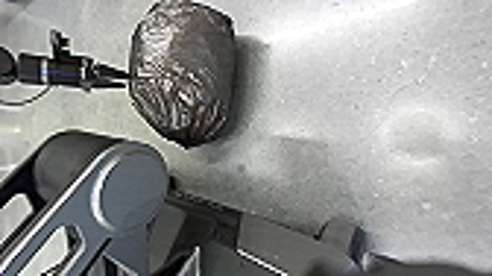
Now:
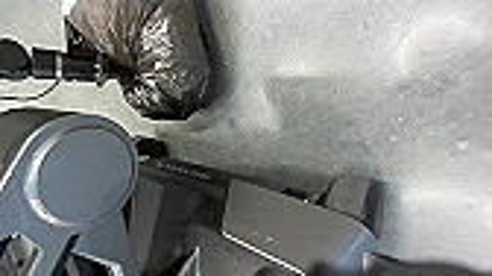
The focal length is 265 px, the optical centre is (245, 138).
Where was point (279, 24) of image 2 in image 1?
[291, 96]
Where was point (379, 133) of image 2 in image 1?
[363, 190]
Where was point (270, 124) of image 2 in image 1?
[275, 173]
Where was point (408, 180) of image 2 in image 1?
[385, 231]
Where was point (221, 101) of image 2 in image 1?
[233, 148]
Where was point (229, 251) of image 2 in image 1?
[242, 265]
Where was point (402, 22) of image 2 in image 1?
[383, 109]
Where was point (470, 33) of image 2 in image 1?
[429, 124]
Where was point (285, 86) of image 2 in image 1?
[291, 143]
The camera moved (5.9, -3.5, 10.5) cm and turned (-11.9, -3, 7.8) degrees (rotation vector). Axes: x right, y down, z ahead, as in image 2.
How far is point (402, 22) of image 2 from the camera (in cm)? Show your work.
In image 1: (383, 109)
Lens distortion: small
With the camera's turn undone = (383, 109) rotated by (11.9, 3, -7.8) degrees = (400, 28)
Shift in y = 28 - 22 = 6 px, too small to triangulate
Estimated depth ≈ 39.1 cm
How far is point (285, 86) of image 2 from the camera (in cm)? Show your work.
In image 1: (291, 143)
Lens distortion: small
With the camera's turn undone = (291, 143) rotated by (11.9, 3, -7.8) degrees = (303, 80)
Shift in x = 303 - 285 = 18 px
Pixels from centre = 303 - 245 = 58 px
Depth = (focal length × move right - pixels from centre × move ahead) / shift = (265 × 5.9 - 58 × 10.5) / 18 = (1563.5 - 609) / 18 = 954.5 / 18 = 53.0 cm
